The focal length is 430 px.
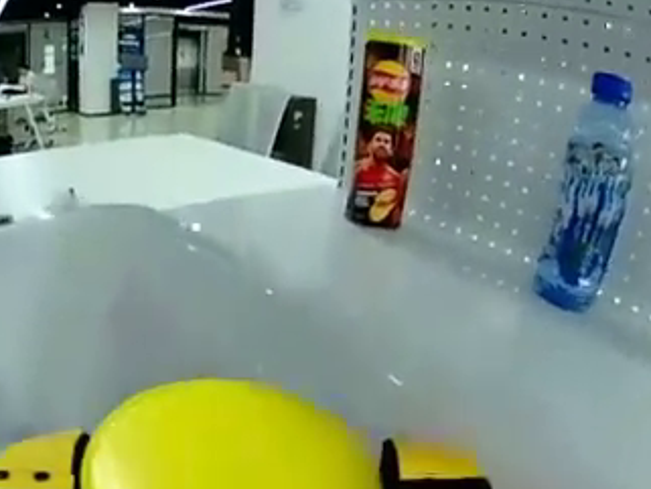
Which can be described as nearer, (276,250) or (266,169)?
(276,250)

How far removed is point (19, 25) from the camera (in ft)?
15.578

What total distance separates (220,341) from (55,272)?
0.430ft

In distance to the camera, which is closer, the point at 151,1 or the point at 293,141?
the point at 293,141

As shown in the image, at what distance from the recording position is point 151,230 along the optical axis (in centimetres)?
26.6

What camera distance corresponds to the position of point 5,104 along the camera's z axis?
3.985 m

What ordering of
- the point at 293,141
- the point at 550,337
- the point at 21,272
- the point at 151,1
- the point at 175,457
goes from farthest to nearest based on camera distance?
1. the point at 151,1
2. the point at 293,141
3. the point at 550,337
4. the point at 21,272
5. the point at 175,457

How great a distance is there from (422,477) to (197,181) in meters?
1.176

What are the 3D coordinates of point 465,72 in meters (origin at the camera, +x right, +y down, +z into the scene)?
(0.177, -0.203, 0.470)

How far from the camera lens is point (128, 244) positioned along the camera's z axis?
0.271m

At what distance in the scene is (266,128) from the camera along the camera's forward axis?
5.238 feet

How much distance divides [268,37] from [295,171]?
2335mm

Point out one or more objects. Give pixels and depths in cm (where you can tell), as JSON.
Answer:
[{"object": "counter", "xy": [522, 354], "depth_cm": 28.8}, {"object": "red chip can", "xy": [384, 130], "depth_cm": 43.2}, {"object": "water bottle", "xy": [585, 191]}]

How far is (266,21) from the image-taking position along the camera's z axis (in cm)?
315.9

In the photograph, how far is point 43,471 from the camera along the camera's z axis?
2.68 inches

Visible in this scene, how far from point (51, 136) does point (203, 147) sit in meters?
4.473

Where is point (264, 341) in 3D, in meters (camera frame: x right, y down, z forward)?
(-0.032, 0.053, 0.225)

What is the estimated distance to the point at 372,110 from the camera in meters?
0.431
